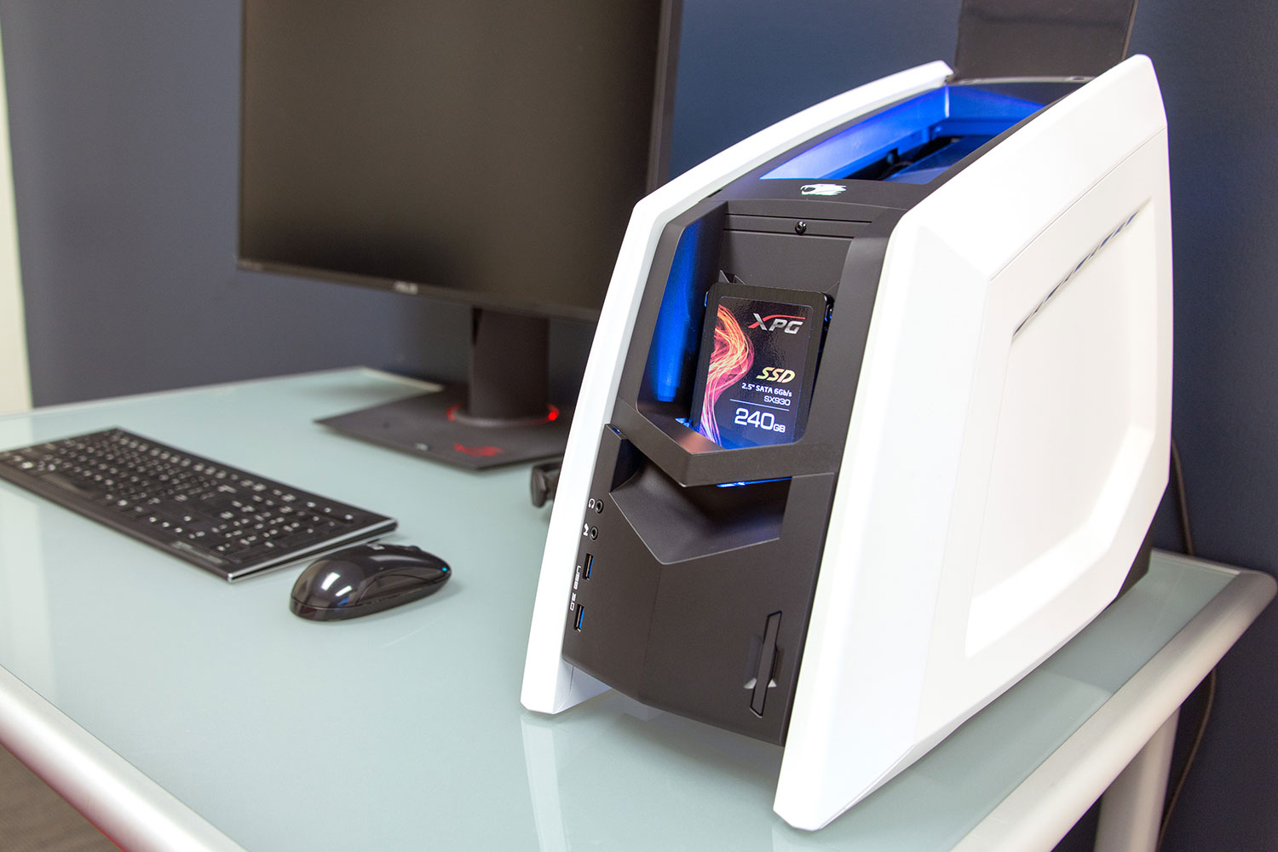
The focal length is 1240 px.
**Question:** Could you tell me the width of the black front panel at column 717, row 502?
**Answer:** 12.9 cm.

**Question:** wondering how long the computer case side panel at column 986, row 440 is
**Answer:** 44.6 cm.

**Question:** Which of these two is further from the camera: the black mouse, the black front panel at column 717, row 502?
**Answer:** The black mouse.

